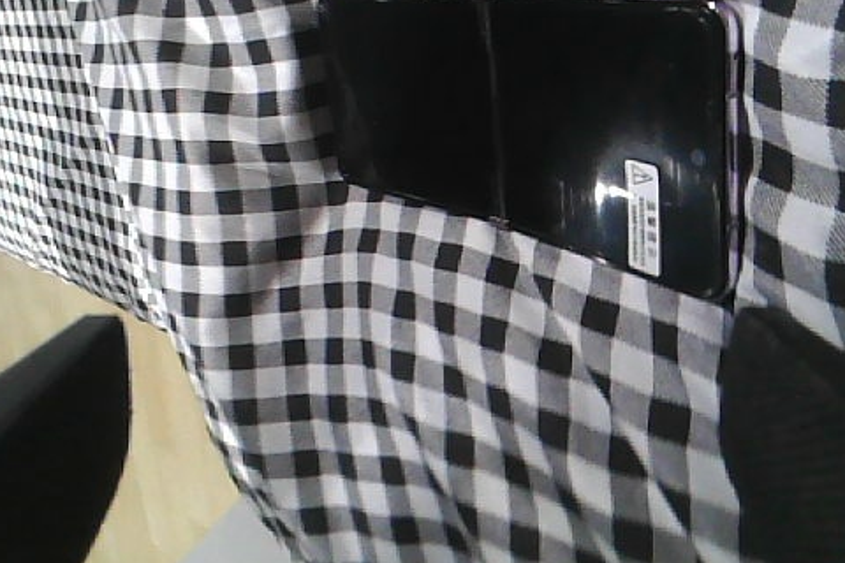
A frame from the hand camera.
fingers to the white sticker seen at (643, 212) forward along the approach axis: 10.5 cm
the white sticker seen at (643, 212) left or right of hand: Right
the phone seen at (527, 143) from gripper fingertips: 14.4 cm
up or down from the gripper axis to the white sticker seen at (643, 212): Down
